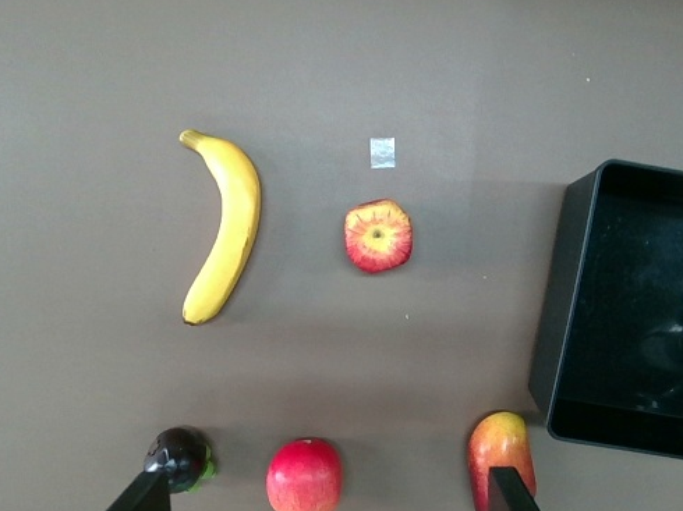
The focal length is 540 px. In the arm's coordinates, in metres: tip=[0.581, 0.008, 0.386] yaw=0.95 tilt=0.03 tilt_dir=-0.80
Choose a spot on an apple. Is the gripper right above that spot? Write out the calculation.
Apple: at (377, 226)
Spot straight below the gripper: (359, 291)
Offset right in the picture ≈ 0.018 m
Offset up in the picture ≈ 0.068 m
Picture right, in the arm's axes = (cos(yaw), sin(yaw)) = (cos(0.95), sin(0.95)) = (0.582, 0.813)
Picture up, in the arm's axes = (-sin(yaw), cos(yaw)) = (-0.813, 0.582)
Move = offset right × picture right + offset up × picture up = 0.018 × (0.582, 0.813) + 0.068 × (-0.813, 0.582) = (-0.045, 0.054) m
Goal = tip + move = (0.581, 0.008) + (-0.045, 0.054) = (0.536, 0.062) m
Distance to move = √((-0.045)² + 0.054²) = 0.070 m
Lined up (within 0.02 m)? 0.070 ≥ 0.02, so no
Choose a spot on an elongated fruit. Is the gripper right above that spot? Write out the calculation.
Elongated fruit: at (499, 442)
Spot straight below the gripper: (359, 291)
Offset right in the picture ≈ 0.136 m
Offset up in the picture ≈ -0.146 m
Picture right, in the arm's axes = (cos(yaw), sin(yaw)) = (cos(0.95), sin(0.95)) = (0.582, 0.813)
Picture up, in the arm's axes = (-sin(yaw), cos(yaw)) = (-0.813, 0.582)
Move = offset right × picture right + offset up × picture up = 0.136 × (0.582, 0.813) + (-0.146) × (-0.813, 0.582) = (0.198, 0.026) m
Goal = tip + move = (0.581, 0.008) + (0.198, 0.026) = (0.779, 0.034) m
Distance to move = √(0.198² + 0.026²) = 0.200 m
Lined up (within 0.02 m)? 0.200 ≥ 0.02, so no
